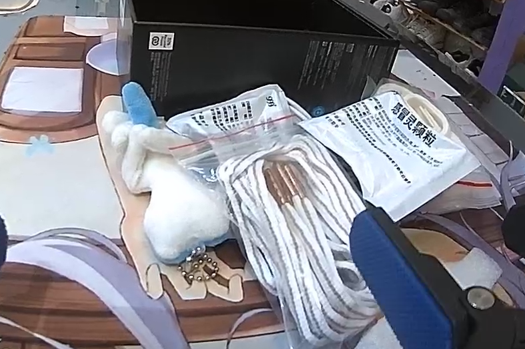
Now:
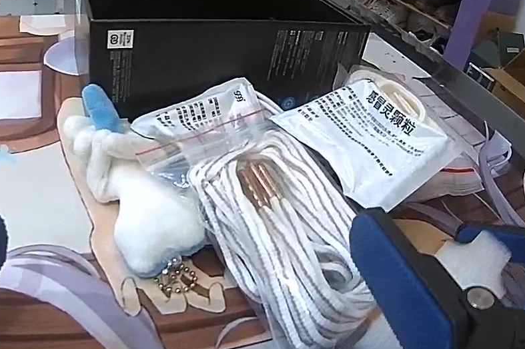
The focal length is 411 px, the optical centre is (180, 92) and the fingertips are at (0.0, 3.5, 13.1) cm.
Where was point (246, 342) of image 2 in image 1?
[259, 332]
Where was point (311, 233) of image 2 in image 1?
[329, 232]
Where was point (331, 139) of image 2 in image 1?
[355, 146]
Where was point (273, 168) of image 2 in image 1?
[298, 169]
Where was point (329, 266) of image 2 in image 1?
[343, 264]
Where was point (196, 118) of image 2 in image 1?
[229, 119]
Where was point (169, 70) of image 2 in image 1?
[206, 73]
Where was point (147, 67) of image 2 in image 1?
[184, 70]
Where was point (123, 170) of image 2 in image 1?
[156, 163]
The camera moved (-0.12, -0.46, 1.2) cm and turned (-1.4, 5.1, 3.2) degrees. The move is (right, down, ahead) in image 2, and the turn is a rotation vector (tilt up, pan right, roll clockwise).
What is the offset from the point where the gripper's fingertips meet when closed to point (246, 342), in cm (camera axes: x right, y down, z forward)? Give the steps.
Same point in image 1: (259, 332)
Lens distortion: too large to triangulate
Depth by eye ~ 13.1 cm
Right of the camera ~ 2.5 cm
Down from the camera ~ 9.4 cm
From the fingertips = (right, down, depth) - fingertips = (2.5, 9.4, 13.1) - (0.0, 3.5, 13.1) = (2.5, 5.9, 0.0) cm
Between the fingers? no
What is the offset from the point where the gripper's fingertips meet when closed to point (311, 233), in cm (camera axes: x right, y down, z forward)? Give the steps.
Same point in image 1: (329, 232)
Lens distortion: noticeable, but triangulation still works here
Without the rotation = (329, 232) rotated by (1.4, -5.1, -3.2) degrees = (295, 210)
Parallax in y = 210 - 233 = -23 px
Pixels from centre = 210 - 92 = 118 px
Depth = (focal length * move down - pixels from centre * move ahead) / parallax = (411 * (-0.46) - 118 * 1.2) / (-23) = (-189.06 - 141.6) / (-23) = -330.66 / (-23) = 14.4 cm
Right of the camera ~ 5.0 cm
Down from the camera ~ 5.4 cm
From the fingertips = (right, down, depth) - fingertips = (5.0, 5.4, 14.4) - (0.0, 3.5, 13.1) = (5.0, 1.9, 1.3) cm
Between the fingers? no
